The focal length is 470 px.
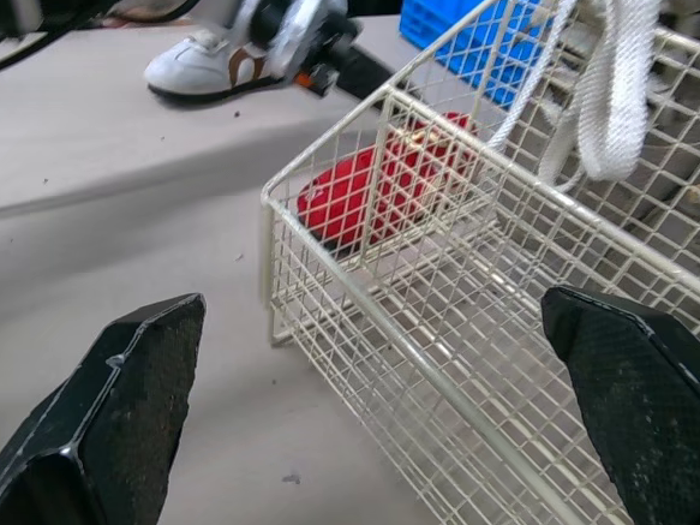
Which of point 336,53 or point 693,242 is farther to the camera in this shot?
point 336,53

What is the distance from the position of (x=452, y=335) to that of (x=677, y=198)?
137 mm

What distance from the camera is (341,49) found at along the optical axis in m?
0.333

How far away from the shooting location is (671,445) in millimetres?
66

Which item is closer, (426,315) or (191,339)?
(191,339)

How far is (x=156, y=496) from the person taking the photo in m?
0.074

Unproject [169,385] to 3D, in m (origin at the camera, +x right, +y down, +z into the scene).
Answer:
(-0.031, 0.021, 0.081)

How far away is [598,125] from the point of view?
0.565 feet

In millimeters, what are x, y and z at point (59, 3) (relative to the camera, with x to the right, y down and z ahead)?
(-156, -139, 244)

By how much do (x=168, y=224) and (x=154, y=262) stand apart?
0.037 meters

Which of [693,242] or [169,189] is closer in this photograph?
[693,242]

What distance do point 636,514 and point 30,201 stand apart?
379 millimetres

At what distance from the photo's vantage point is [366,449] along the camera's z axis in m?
0.233

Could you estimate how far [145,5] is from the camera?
0.919 ft

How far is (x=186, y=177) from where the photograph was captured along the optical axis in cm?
36.6

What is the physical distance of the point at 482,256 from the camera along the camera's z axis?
0.340m

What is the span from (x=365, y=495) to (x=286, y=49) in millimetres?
274

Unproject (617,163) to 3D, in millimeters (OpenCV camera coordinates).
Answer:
(96, -35, 169)

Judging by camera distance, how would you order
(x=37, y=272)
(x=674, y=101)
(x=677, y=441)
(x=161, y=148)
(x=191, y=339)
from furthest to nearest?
(x=161, y=148)
(x=37, y=272)
(x=674, y=101)
(x=191, y=339)
(x=677, y=441)

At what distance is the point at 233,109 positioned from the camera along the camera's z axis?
0.447 metres

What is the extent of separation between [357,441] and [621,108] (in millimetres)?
184

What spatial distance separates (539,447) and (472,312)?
3.52 inches

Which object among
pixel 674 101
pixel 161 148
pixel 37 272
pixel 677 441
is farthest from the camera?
pixel 161 148
